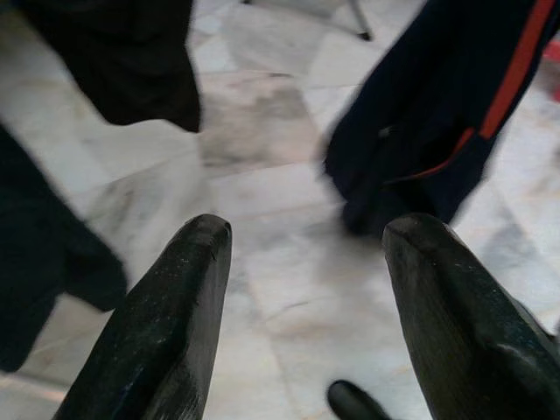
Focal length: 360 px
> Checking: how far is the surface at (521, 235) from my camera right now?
789 mm.
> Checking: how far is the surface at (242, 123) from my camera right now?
938 mm.
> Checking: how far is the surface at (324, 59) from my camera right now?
1002 mm.
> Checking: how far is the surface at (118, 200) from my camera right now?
871 mm.
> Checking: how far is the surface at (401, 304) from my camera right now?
90 mm.
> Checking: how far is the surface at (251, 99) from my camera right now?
968 mm.
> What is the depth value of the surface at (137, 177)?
894 mm.
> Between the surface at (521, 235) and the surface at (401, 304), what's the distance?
862 mm.
